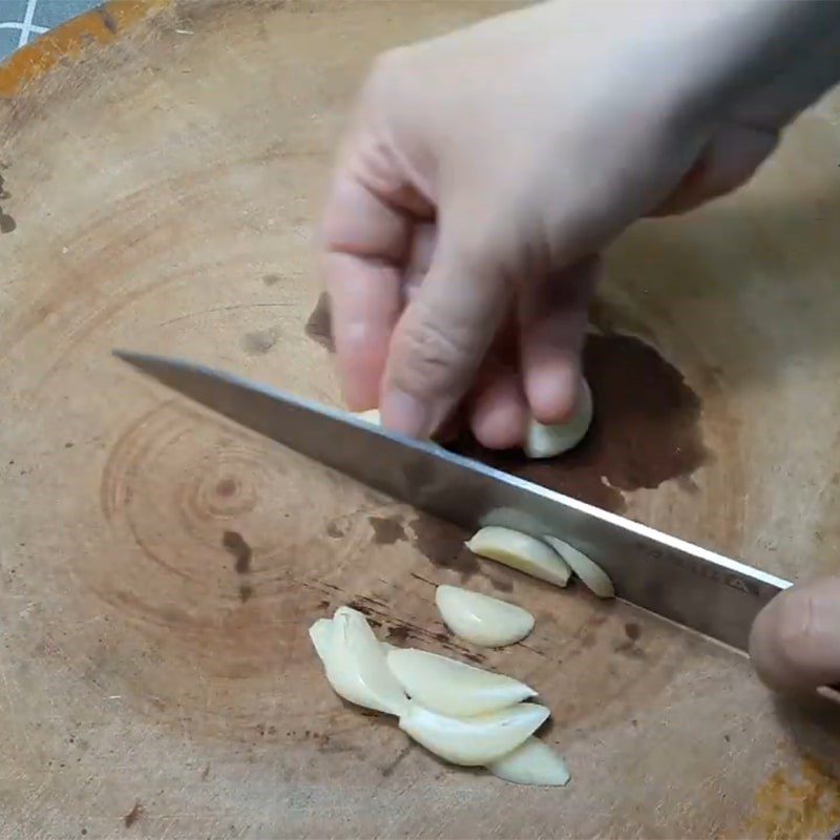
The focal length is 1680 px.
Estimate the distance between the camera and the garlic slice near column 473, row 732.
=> Approximately 41.3 centimetres.
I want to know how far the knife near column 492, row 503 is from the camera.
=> Approximately 44.0 centimetres.
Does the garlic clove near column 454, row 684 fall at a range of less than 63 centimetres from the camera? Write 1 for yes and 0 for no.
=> 1
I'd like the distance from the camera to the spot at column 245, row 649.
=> Approximately 43.1 centimetres.
